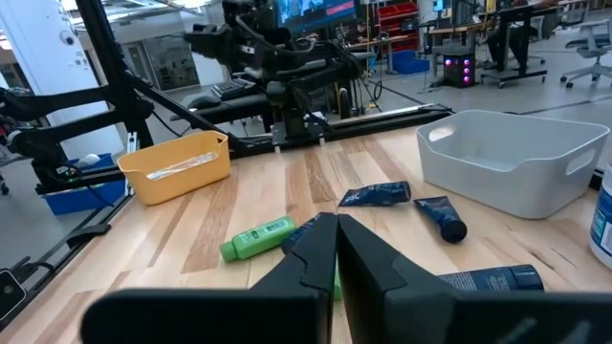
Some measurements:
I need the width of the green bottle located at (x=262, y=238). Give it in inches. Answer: around 1.2 inches
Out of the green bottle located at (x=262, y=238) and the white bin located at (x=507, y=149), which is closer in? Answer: the green bottle
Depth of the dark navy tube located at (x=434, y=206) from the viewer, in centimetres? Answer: around 38.8 centimetres
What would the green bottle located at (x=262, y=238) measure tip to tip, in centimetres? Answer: around 9.9 centimetres
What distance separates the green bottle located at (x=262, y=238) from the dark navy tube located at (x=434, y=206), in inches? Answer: around 8.6 inches
